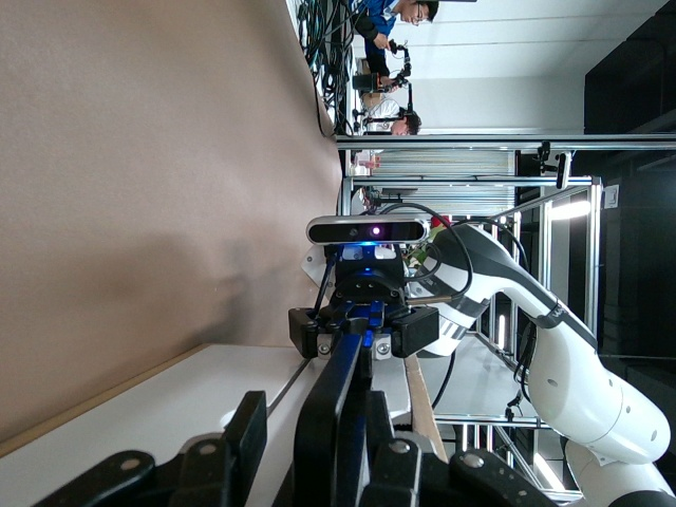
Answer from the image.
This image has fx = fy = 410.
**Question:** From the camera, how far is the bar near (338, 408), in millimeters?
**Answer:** approximately 139 mm

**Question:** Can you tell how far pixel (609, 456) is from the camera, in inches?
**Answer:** approximately 22 in

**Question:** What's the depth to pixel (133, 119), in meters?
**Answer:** approximately 0.29 m

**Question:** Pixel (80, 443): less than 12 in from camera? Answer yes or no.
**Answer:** yes

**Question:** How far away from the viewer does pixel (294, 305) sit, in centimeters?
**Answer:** approximately 82 cm

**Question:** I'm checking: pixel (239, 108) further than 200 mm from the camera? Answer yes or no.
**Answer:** yes

